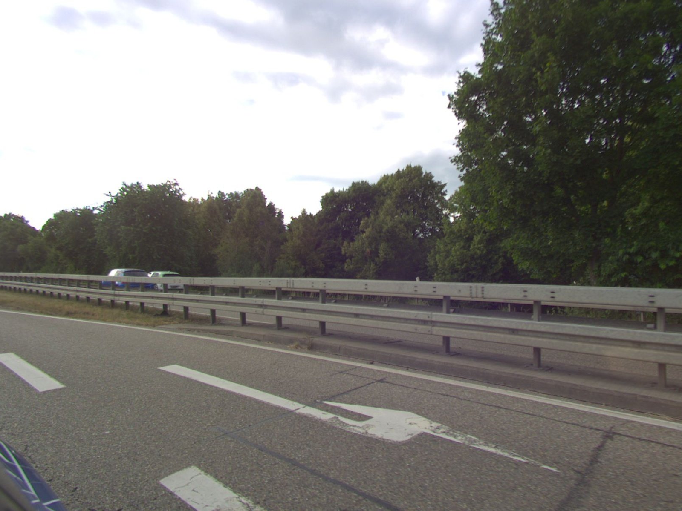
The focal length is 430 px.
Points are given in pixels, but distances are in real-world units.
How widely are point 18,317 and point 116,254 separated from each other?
3241 cm

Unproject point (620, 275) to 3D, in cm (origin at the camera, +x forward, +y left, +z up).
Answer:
(1416, -950, -66)

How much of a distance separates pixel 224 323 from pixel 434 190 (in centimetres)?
3373

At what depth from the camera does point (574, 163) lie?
1279 centimetres

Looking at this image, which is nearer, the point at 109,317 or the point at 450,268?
the point at 109,317

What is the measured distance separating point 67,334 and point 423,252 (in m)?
33.9

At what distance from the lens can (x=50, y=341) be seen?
868 centimetres

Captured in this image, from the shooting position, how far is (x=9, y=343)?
8.49 m

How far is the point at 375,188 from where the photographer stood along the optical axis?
46.1 metres

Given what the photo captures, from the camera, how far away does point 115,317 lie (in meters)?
12.2

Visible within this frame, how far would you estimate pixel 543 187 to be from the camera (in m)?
14.1

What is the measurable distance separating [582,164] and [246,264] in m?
24.7

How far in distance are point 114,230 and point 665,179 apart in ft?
141

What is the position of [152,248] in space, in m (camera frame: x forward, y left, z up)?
(38.15, 16.59, 0.57)

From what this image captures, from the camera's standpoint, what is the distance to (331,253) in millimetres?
44899

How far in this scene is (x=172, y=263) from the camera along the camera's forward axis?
40.9 meters

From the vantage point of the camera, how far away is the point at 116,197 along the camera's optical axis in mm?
40851

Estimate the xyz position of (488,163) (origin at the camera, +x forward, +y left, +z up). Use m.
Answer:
(17.41, -6.13, 3.71)

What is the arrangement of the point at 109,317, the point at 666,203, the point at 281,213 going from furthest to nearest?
1. the point at 281,213
2. the point at 666,203
3. the point at 109,317

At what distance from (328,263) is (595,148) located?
1299 inches

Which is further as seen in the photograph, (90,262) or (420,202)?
(90,262)

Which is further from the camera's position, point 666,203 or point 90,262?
point 90,262

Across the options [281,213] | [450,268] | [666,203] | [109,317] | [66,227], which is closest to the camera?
[109,317]
